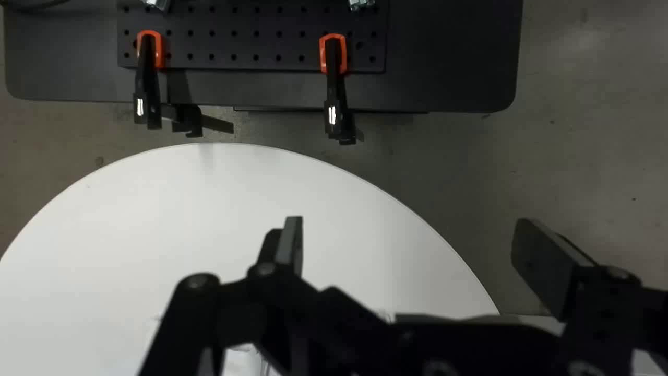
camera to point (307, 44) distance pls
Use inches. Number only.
20.1
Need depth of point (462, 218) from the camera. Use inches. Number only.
53.2
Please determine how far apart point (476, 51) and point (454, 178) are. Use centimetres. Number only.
88.2
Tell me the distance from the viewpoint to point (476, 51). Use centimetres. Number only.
50.2
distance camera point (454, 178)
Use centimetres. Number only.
134.1
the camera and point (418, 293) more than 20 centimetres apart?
Yes
